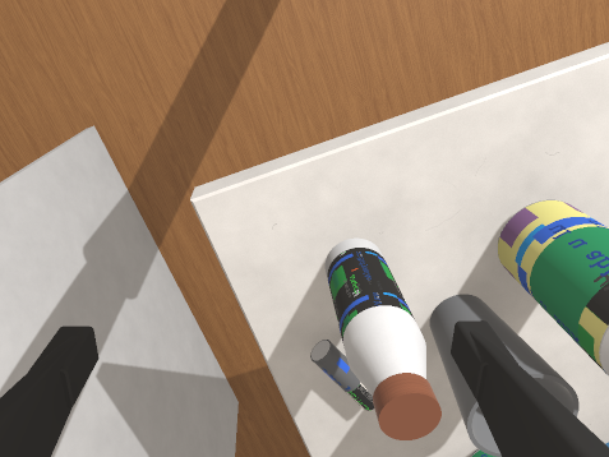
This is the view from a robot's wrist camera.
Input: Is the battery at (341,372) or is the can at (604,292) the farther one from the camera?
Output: The battery
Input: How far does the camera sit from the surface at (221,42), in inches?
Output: 37.2in
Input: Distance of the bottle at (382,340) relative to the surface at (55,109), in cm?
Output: 99.3cm
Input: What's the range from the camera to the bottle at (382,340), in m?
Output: 0.245m
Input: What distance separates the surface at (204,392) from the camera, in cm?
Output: 114.8cm
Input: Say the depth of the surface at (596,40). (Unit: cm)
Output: 101.1cm
